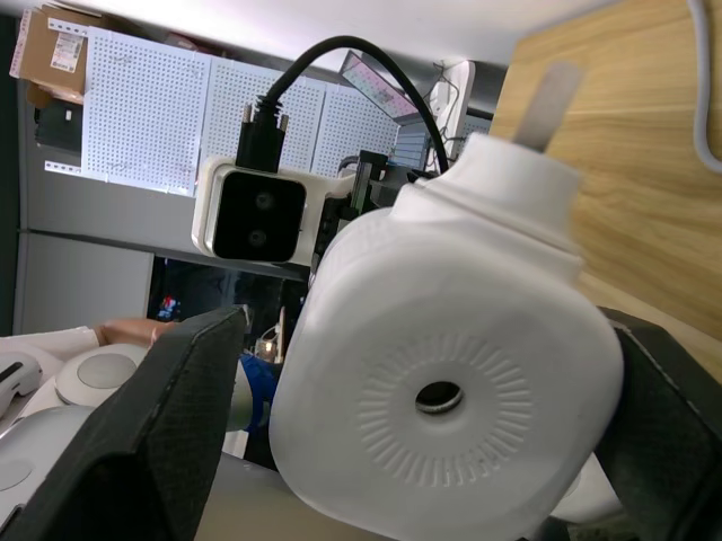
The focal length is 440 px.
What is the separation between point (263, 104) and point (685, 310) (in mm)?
305

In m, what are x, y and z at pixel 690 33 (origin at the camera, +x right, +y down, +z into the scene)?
(0.254, -0.189, 0.332)

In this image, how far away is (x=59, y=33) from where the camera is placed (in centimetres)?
129.7

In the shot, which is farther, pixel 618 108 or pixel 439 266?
pixel 618 108

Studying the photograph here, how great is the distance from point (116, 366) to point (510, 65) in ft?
2.08

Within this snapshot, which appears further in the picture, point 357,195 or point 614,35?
point 614,35

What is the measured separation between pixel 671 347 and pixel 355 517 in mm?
66

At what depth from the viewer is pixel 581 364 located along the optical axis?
0.07 metres

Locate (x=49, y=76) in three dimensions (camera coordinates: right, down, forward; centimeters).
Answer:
(-98.0, -63.1, 134.3)

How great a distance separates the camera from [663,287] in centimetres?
31.9

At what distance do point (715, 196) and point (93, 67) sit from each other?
1.64 m

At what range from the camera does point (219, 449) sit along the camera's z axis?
0.08m

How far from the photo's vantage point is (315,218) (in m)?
0.21

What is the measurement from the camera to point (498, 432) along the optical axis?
0.08 meters

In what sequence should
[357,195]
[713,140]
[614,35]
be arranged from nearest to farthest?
[357,195] → [713,140] → [614,35]

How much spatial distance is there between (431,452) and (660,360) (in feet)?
0.14

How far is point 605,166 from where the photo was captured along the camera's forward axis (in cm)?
40.0

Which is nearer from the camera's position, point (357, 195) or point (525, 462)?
point (525, 462)

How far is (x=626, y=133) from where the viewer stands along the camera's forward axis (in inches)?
14.93

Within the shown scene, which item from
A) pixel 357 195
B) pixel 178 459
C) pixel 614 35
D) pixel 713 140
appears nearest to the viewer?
pixel 178 459

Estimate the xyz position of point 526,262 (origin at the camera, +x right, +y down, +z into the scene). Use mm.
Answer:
(28, -2, 74)

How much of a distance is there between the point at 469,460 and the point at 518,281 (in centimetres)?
3.5

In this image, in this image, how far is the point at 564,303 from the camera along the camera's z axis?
7.0 centimetres
